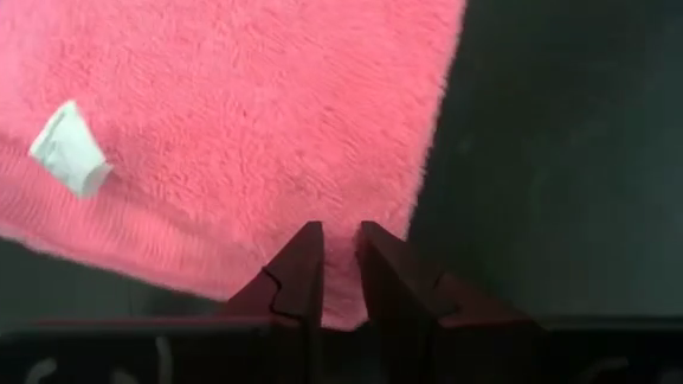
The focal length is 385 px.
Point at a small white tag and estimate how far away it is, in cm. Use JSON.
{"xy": [71, 153], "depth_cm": 11.6}
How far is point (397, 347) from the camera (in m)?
0.08
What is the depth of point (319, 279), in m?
0.08
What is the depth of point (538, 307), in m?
0.12
